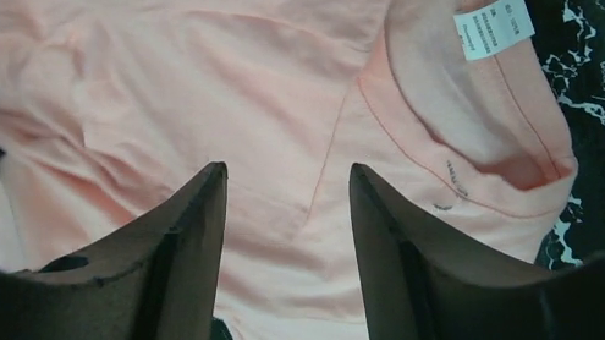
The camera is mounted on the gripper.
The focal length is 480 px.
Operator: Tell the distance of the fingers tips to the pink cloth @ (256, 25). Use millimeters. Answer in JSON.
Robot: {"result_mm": 137}
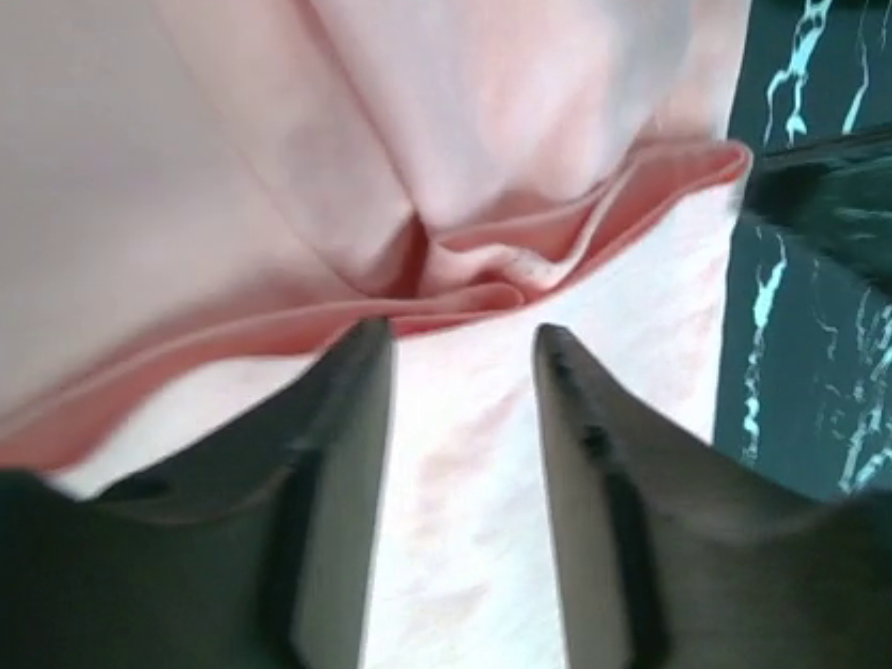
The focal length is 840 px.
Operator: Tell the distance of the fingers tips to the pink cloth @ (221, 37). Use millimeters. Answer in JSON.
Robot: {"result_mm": 74}
